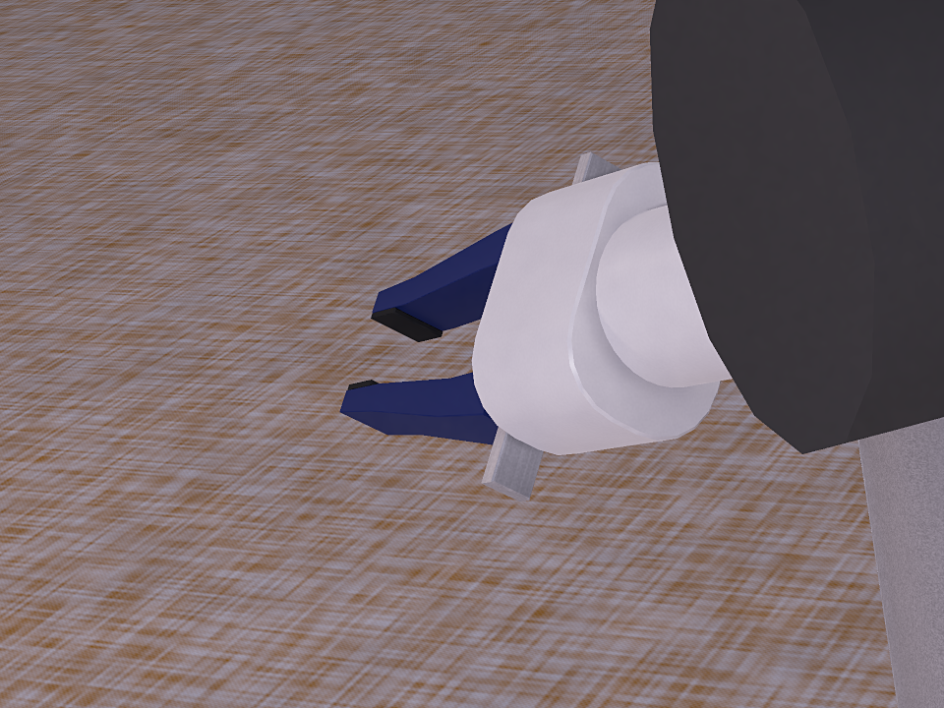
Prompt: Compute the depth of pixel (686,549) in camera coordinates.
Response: 135.7 cm

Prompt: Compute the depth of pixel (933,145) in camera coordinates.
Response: 31.1 cm

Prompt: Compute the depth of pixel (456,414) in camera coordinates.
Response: 72.5 cm

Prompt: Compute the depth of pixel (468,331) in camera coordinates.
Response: 173.1 cm

